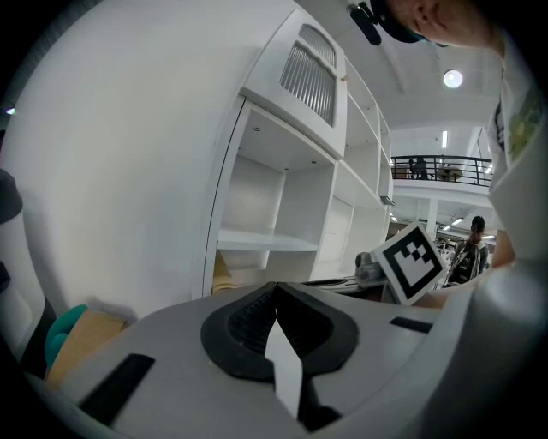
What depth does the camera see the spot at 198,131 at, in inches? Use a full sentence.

In this image, the depth of the spot at 198,131 is roughly 6.2 in.

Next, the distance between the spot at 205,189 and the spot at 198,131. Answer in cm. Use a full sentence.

The distance from the spot at 205,189 to the spot at 198,131 is 9.2 cm.

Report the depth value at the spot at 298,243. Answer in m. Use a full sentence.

The estimated depth of the spot at 298,243 from the camera is 0.310 m.

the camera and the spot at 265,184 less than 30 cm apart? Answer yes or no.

no

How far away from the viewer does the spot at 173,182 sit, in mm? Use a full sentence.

Seen from the camera, the spot at 173,182 lies at a depth of 156 mm.

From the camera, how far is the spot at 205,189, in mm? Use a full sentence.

The spot at 205,189 appears at a camera distance of 174 mm.

